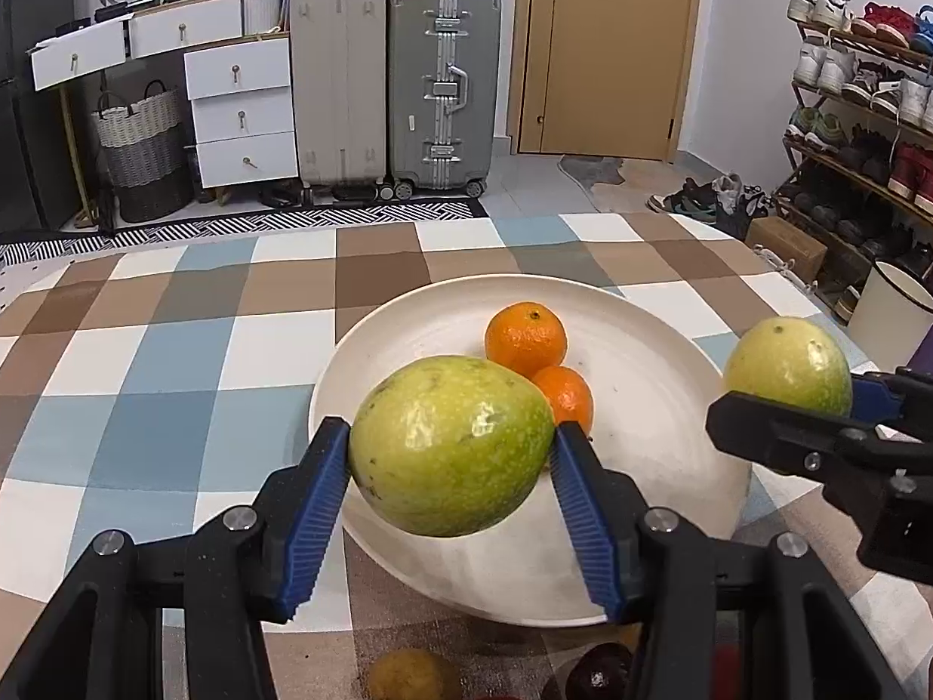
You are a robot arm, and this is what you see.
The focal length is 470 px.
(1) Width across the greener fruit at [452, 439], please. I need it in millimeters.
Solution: 45 mm
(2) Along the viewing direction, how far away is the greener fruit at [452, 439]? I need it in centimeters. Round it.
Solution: 10 cm
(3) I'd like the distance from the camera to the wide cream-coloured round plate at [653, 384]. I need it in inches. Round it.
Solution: 9 in
